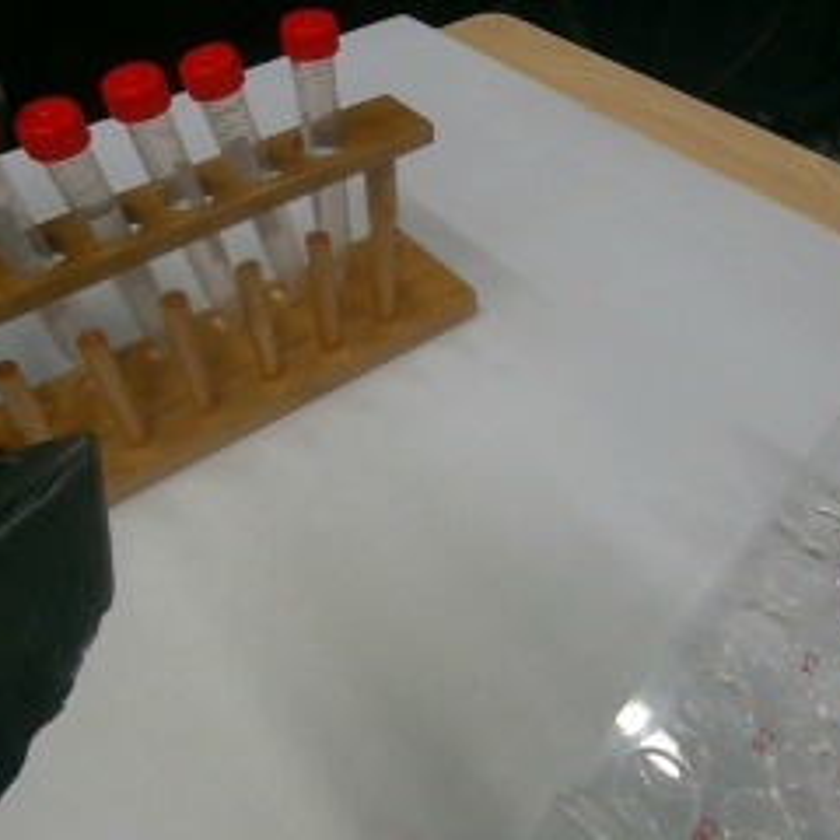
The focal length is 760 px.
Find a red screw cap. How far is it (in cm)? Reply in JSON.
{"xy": [54, 134], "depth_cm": 23.5}
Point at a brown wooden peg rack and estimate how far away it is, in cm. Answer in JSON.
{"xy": [169, 404], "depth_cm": 31.4}
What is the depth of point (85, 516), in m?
0.074
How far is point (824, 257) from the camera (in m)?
0.386
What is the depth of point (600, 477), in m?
0.302
